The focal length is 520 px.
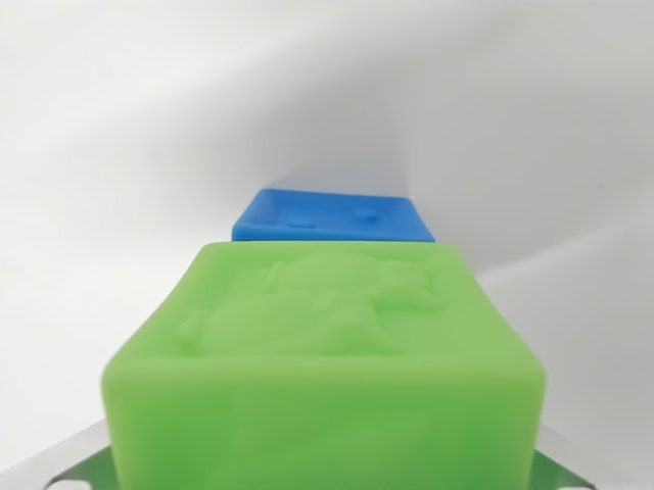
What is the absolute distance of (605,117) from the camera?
173mm

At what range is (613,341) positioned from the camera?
0.198 metres

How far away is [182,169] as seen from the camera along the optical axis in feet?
0.580

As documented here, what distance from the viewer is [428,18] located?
0.163 metres

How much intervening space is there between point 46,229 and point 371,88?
12.3 cm

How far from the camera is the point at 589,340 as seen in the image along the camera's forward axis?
0.198 metres

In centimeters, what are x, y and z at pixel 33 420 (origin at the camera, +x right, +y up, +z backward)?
(-12.0, -6.9, -20.8)

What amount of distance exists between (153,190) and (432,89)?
3.94 inches

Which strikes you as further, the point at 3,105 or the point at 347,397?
the point at 3,105

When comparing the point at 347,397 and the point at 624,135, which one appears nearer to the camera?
the point at 347,397

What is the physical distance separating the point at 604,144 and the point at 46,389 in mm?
224

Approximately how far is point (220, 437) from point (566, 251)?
15.3 cm

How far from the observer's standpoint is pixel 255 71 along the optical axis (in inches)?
6.58

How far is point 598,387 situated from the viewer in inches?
8.05

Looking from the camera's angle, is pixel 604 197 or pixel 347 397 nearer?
pixel 347 397

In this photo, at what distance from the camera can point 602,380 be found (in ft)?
0.667

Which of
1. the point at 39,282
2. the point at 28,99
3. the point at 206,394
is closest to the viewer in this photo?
the point at 206,394

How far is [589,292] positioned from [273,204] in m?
0.120

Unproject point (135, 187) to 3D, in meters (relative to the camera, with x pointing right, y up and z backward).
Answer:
(-0.069, 0.020, -0.179)

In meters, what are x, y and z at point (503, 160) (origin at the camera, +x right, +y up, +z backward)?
(0.057, 0.029, -0.176)

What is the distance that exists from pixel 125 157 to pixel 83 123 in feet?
0.055

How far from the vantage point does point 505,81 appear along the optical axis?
16.9 centimetres

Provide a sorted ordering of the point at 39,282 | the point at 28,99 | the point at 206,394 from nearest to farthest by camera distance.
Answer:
the point at 206,394
the point at 28,99
the point at 39,282
